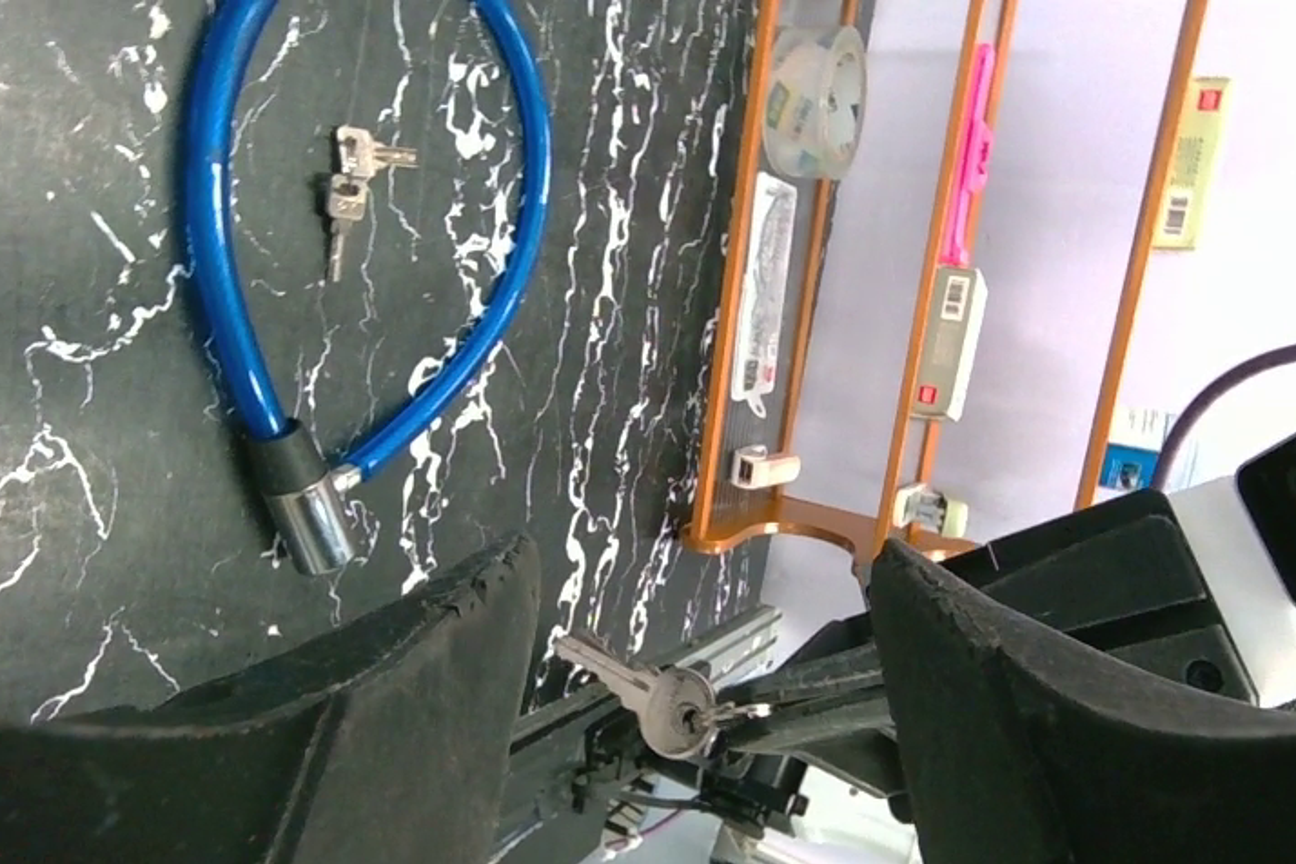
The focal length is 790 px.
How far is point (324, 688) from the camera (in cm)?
7.1
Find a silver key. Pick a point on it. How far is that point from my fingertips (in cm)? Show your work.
Where the fingertips would meet: at (701, 536), depth ≈ 14.9 cm
Silver key: at (367, 155), depth ≈ 30.4 cm
Ahead = object depth - fingertip depth = 30.4 - 14.9 = 15.5 cm
Right of the fingertips ≈ -13.3 cm
Down from the fingertips ≈ -13.0 cm
Total distance = √(ahead² + right² + down²) = √(15.5² + (-13.3)² + (-13.0)²) = 24.2 cm
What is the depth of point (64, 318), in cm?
22.8
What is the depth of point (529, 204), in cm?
39.4
